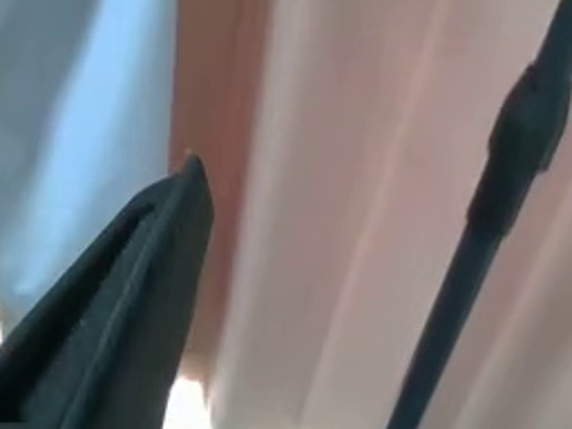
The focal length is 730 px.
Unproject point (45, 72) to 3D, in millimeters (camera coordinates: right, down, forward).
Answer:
(-181, -110, 607)

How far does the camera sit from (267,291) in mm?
864

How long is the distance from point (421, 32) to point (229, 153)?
26.0cm

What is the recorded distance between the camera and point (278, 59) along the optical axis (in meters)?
0.703

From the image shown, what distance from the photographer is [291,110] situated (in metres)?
0.725

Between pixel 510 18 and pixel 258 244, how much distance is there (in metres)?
0.387

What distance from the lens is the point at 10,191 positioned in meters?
0.661

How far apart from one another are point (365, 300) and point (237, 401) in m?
0.277

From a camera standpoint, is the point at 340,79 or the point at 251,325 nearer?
the point at 340,79

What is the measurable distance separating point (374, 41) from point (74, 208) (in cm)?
30.5

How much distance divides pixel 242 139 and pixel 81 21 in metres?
0.226

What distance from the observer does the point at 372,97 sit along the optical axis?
2.221 feet

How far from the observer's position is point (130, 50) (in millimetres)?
607

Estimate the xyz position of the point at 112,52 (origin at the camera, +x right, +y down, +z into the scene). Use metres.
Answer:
(-0.132, -0.127, 0.607)

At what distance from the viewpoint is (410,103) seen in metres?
0.659

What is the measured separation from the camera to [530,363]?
0.727m

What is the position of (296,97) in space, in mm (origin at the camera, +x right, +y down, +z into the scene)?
(15, -113, 716)

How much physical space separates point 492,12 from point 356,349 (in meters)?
0.430

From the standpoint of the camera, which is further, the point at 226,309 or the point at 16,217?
the point at 226,309

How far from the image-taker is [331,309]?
83.6 cm
